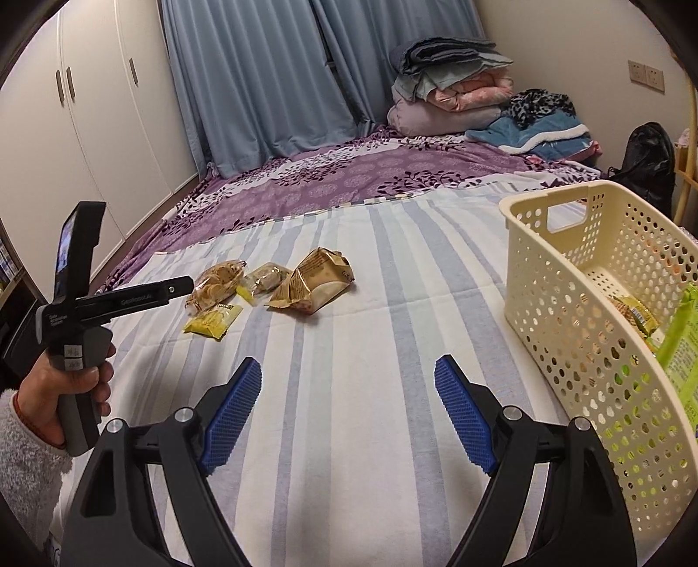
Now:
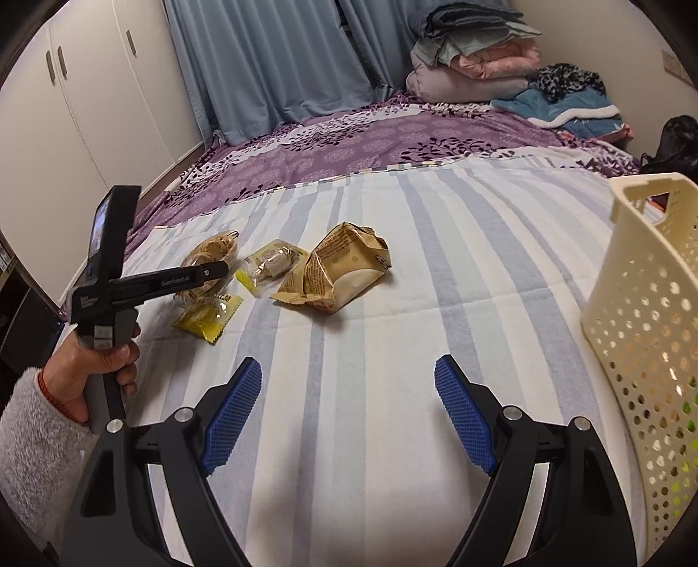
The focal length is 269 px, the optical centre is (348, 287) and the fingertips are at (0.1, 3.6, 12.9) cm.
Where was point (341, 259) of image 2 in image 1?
[316, 274]
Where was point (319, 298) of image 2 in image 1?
[300, 300]
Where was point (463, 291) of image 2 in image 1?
[408, 294]
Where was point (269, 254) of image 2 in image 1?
[263, 273]
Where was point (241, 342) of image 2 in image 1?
[241, 339]
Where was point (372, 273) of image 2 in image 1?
[340, 284]
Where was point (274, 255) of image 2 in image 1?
[267, 273]
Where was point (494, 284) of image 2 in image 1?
[433, 288]
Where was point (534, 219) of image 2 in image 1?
[477, 238]
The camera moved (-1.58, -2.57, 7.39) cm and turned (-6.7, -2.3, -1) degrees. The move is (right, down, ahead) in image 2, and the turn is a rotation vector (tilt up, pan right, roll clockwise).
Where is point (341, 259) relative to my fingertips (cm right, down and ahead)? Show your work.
Match in image 1: (316, 274)
Lens distortion: small
With the camera's turn undone = (316, 274) rotated by (6.7, 2.3, 1) degrees = (327, 242)
Parallax in y = 242 - 259 = -17 px
Pixels from centre = 242 - 287 = -45 px
Depth = (focal length * move down - pixels from centre * move ahead) / parallax = (269 * (-2.57) - (-45) * 7.39) / (-17) = (-691.33 - (-332.55)) / (-17) = -358.78 / (-17) = 21.1 cm
Right of the camera = (x - centre x) * depth / focal length = (341 - 348) * 21.1 / 269 = -0.5 cm
Down from the camera = (y - centre y) * depth / focal length = (259 - 287) * 21.1 / 269 = -2.2 cm
Offset = (right, down, depth) - fingertips = (-0.5, -2.2, 21.1) - (0.1, 3.6, 12.9) = (-0.6, -5.8, 8.2) cm
Between the fingers? no
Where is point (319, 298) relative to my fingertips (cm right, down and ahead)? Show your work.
Match in image 1: (300, 300)
Lens distortion: small
With the camera's turn undone = (300, 300) rotated by (6.7, 2.3, 1) degrees = (311, 268)
Parallax in y = 268 - 298 = -30 px
Pixels from centre = 268 - 287 = -19 px
Depth = (focal length * move down - pixels from centre * move ahead) / parallax = (269 * (-2.57) - (-19) * 7.39) / (-30) = (-691.33 - (-140.41)) / (-30) = -550.92 / (-30) = 18.4 cm
Right of the camera = (x - centre x) * depth / focal length = (319 - 348) * 18.4 / 269 = -2.0 cm
Down from the camera = (y - centre y) * depth / focal length = (298 - 287) * 18.4 / 269 = 0.8 cm
Offset = (right, down, depth) - fingertips = (-2.0, 0.8, 18.4) - (0.1, 3.6, 12.9) = (-2.1, -2.8, 5.5) cm
Between the fingers? no
